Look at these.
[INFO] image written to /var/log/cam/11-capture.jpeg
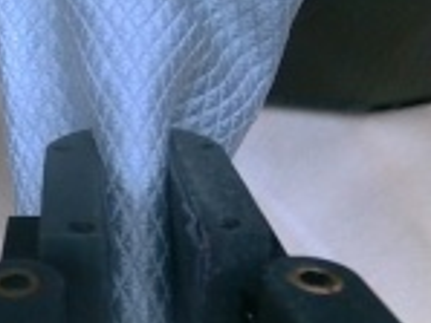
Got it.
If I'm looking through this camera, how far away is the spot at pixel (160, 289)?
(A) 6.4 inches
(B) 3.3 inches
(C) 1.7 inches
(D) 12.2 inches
(B) 3.3 inches

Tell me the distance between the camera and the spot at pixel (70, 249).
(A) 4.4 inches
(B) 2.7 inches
(B) 2.7 inches

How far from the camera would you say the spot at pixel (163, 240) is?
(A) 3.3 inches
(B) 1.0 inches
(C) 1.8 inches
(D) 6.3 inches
(A) 3.3 inches

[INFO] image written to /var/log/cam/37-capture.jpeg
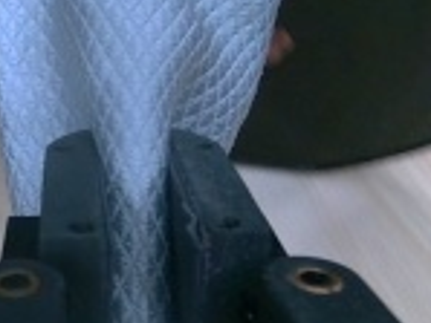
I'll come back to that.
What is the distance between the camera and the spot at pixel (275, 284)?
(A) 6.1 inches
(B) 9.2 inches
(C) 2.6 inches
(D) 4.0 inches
(C) 2.6 inches

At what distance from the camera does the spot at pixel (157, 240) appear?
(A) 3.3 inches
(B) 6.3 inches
(A) 3.3 inches

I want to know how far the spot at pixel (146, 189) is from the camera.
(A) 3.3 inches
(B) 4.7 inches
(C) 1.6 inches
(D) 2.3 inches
(A) 3.3 inches

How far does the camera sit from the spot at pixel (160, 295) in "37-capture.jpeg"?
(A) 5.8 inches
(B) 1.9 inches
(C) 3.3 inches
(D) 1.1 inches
(C) 3.3 inches

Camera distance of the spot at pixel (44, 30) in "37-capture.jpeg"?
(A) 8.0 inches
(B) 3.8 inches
(B) 3.8 inches

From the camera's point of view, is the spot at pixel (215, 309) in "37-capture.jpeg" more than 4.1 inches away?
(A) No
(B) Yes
(A) No

